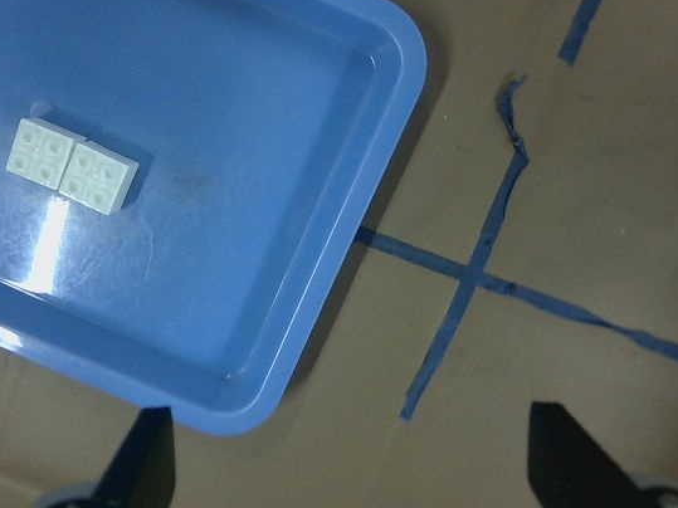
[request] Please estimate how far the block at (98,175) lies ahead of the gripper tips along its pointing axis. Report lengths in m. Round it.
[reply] Around 0.18m forward.
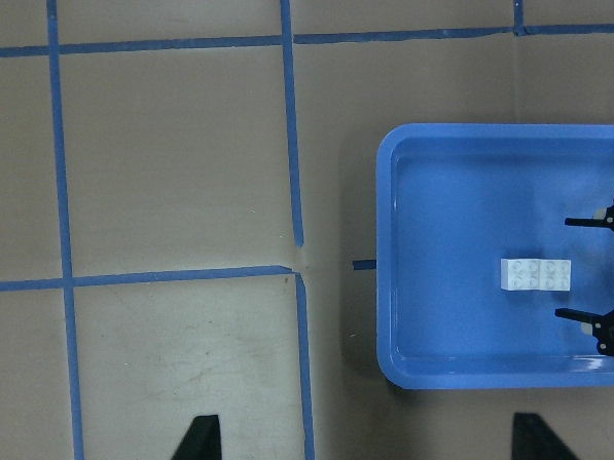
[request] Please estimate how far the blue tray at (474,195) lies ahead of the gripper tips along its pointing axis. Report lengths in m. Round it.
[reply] Around 0.36m forward.
